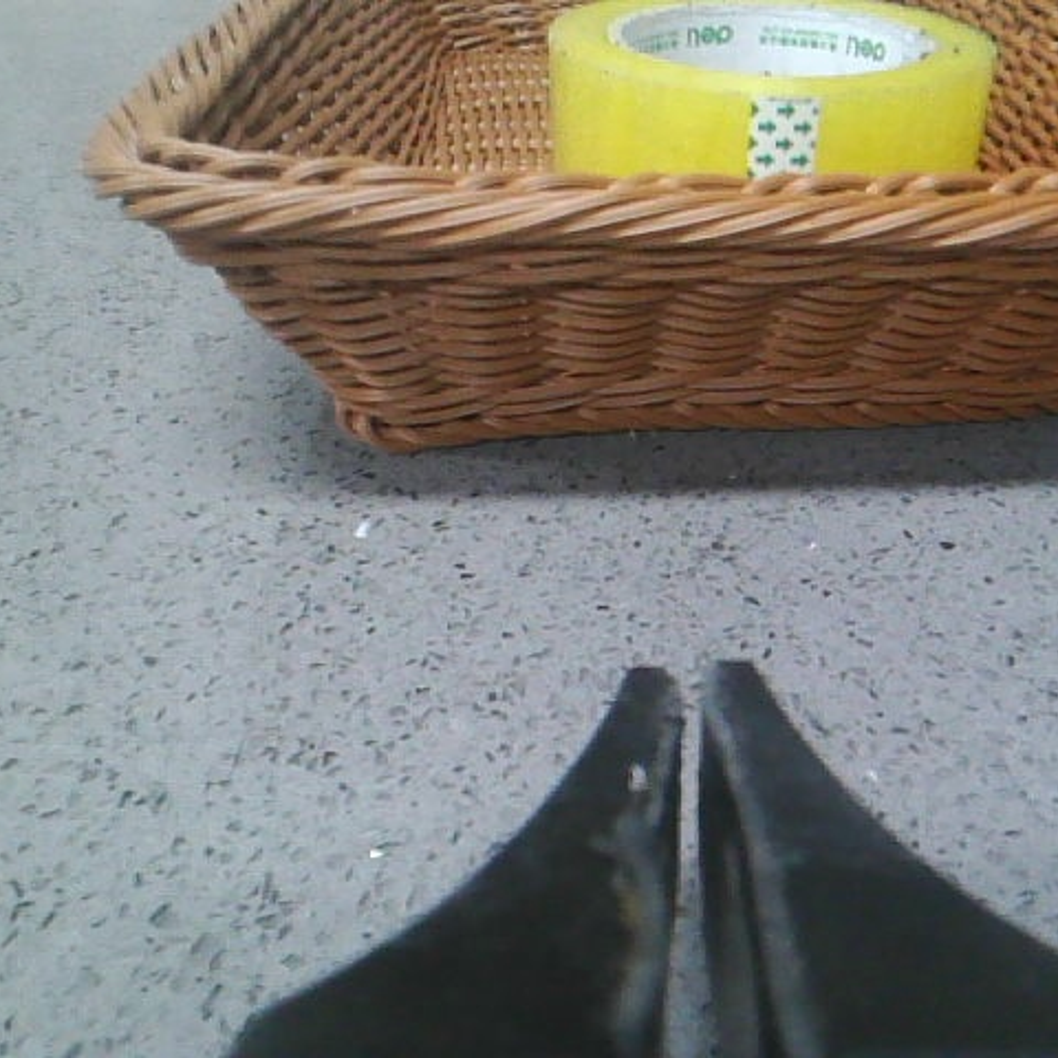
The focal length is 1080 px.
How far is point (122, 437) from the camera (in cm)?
23.7
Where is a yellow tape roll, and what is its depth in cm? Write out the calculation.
Position in the image: (666, 87)
Endpoints: (552, 88), (988, 88)
Size in pixels = 988 − 552 = 436 px
Physical size ≈ 10.3 cm
Distance from the camera = focal length × physical size ÷ size in pixels = 1080 × 10.3 ÷ 436 = 25.5 cm
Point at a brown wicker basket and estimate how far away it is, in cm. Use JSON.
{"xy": [616, 320], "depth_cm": 20.4}
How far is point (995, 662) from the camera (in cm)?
18.9
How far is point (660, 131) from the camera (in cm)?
24.1
